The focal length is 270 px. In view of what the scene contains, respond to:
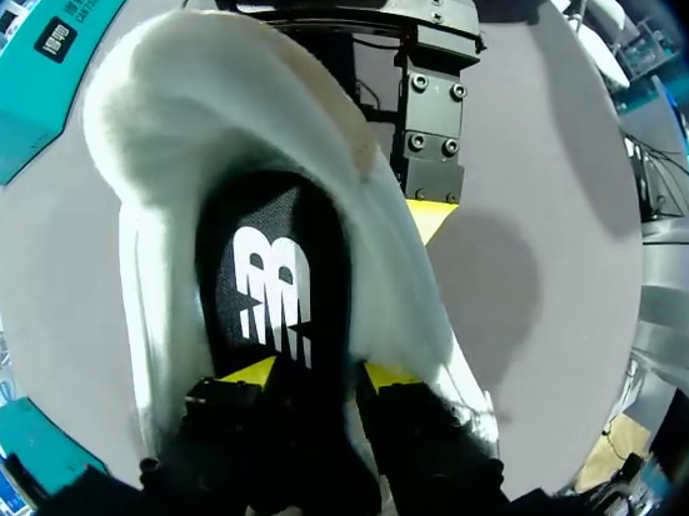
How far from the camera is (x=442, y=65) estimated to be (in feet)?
0.22

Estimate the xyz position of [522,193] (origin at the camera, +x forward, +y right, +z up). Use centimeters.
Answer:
(13.5, 11.2, 4.1)

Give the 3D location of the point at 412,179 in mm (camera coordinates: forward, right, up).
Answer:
(78, 21, 24)

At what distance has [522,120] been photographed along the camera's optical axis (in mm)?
134

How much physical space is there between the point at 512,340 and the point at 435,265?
0.07 meters

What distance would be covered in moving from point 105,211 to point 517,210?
287mm

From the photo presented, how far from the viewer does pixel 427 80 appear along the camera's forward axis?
2.66 inches

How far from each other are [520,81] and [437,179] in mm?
161

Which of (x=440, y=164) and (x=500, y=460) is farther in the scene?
(x=500, y=460)

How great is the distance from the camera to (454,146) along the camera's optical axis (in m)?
0.08

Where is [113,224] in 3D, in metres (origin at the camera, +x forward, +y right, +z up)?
(0.138, -0.169, 0.026)

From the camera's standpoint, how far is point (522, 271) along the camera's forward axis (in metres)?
0.14

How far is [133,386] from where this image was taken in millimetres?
142

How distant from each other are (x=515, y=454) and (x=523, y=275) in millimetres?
155

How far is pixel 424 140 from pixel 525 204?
107 millimetres

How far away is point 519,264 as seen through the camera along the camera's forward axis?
136mm

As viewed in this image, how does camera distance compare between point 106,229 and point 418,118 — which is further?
point 106,229

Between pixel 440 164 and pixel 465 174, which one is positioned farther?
pixel 465 174

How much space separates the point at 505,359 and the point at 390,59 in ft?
0.67

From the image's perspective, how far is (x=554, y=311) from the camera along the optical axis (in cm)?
13.6

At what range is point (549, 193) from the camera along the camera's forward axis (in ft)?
0.44
